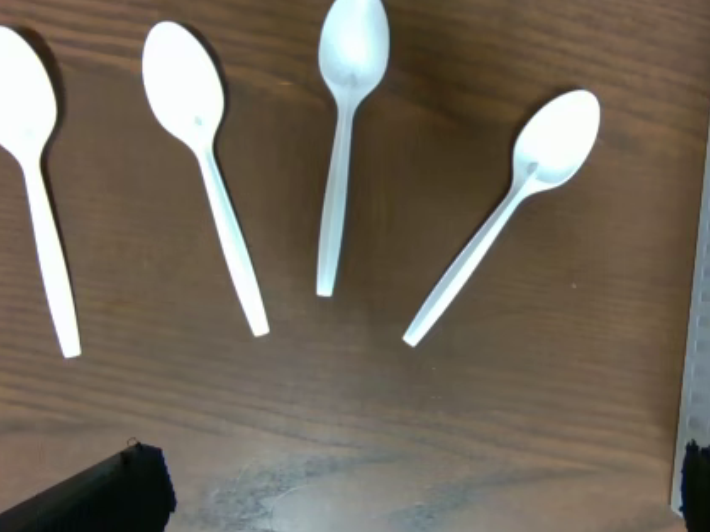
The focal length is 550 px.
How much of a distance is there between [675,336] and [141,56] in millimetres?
332

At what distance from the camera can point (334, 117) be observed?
30.9 centimetres

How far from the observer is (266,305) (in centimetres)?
29.5

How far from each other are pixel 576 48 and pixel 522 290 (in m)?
0.148

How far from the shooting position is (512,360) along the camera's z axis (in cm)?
28.8

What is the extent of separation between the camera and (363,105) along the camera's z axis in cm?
30.9

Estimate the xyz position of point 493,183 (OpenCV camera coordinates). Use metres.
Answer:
(0.078, -0.046, 0.302)

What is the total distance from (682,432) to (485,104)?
0.695ft

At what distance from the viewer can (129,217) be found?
302 millimetres

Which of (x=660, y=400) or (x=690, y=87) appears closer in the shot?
(x=660, y=400)

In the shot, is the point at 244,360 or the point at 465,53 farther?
the point at 465,53

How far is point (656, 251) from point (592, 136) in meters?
0.075

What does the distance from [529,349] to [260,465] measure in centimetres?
15.3

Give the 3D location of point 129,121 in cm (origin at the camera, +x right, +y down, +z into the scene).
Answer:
(-11.8, -7.7, 31.0)

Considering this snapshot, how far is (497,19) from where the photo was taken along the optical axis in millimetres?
316

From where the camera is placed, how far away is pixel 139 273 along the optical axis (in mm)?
298

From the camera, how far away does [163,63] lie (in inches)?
11.99

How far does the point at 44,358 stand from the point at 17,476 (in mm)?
58

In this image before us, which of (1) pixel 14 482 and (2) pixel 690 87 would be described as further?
(2) pixel 690 87

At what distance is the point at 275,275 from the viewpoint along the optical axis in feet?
0.974

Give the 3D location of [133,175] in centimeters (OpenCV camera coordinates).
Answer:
(-11.5, -4.7, 30.6)
